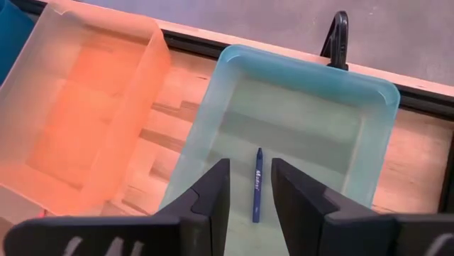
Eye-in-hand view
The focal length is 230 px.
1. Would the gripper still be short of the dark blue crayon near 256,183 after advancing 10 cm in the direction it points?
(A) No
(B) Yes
(B) Yes
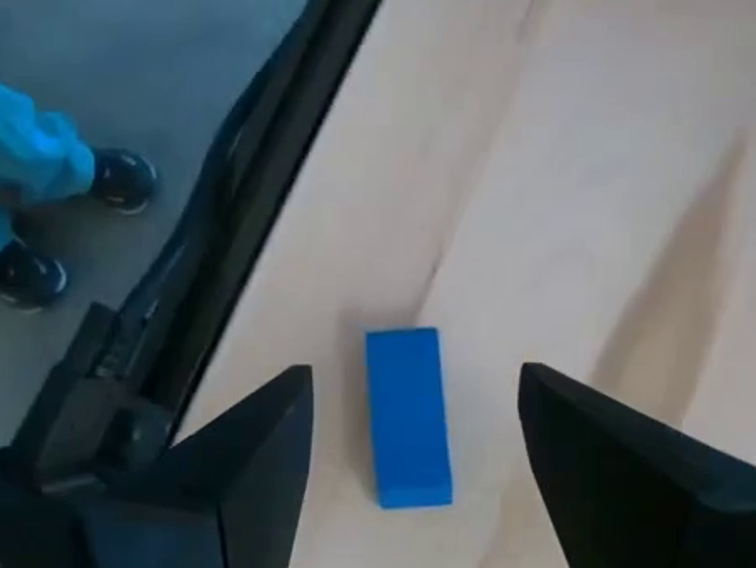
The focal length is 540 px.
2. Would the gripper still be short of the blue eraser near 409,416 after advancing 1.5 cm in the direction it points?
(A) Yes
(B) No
(A) Yes
